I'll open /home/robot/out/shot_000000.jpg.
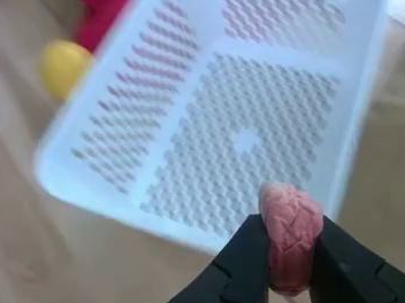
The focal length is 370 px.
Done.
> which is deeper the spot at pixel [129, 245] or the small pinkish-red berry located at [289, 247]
The spot at pixel [129, 245].
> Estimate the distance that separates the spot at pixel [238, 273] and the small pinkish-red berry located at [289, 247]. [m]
0.022 m.
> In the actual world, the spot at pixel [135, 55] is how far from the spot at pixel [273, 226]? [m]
0.187 m.
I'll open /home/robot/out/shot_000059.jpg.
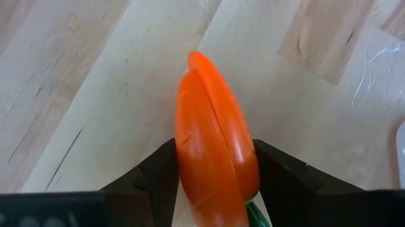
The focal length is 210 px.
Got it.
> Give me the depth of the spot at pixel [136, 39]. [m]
0.117 m.
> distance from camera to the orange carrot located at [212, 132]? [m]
0.081 m.
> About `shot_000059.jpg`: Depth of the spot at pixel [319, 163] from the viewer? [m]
0.121 m.
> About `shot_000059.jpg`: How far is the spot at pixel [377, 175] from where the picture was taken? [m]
0.124 m.
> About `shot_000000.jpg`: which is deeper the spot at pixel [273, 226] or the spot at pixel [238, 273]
The spot at pixel [273, 226].
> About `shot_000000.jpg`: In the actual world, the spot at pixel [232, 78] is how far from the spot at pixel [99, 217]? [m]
0.146 m.
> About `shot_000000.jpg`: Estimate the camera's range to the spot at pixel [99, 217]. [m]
0.276 m.
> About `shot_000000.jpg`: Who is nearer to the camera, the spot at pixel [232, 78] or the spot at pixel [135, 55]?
The spot at pixel [135, 55].
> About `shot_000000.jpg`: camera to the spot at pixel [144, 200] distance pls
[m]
0.269 m.
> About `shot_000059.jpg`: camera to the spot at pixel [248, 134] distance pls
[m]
0.088 m.
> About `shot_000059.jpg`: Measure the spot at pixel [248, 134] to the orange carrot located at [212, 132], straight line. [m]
0.017 m.
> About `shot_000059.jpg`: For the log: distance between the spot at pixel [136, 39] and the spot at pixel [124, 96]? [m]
0.033 m.
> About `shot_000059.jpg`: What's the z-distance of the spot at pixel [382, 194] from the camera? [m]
0.038 m.
